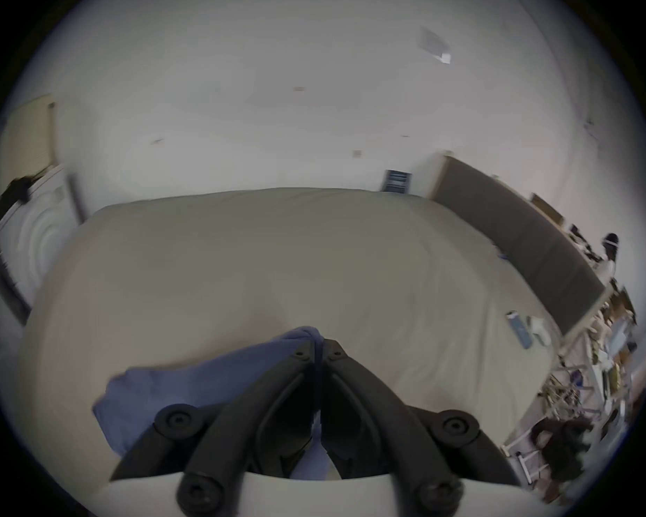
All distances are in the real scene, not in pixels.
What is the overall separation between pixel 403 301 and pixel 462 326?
182 millimetres

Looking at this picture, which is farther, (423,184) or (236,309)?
(423,184)

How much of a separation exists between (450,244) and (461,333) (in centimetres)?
41.4

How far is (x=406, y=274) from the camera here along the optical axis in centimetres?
52.4

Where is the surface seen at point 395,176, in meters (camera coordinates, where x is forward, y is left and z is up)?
(1.069, -0.433, 0.493)

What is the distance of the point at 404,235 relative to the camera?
0.680 meters

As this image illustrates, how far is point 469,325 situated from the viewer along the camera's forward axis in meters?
0.412

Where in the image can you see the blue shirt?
[203,382]

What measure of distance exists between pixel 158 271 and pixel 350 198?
78.9 centimetres

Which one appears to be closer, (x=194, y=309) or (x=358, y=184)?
(x=194, y=309)

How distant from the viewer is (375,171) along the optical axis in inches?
40.25

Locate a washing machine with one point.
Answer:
(33, 237)

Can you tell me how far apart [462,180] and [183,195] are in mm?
1482

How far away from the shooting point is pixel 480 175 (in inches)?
30.07

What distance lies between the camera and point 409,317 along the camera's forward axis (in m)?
0.414

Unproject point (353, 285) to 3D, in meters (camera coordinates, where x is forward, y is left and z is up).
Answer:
(0.464, -0.073, -0.065)

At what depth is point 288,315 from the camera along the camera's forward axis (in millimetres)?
375

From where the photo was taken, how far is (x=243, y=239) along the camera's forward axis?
536mm

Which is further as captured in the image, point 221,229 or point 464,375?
point 221,229
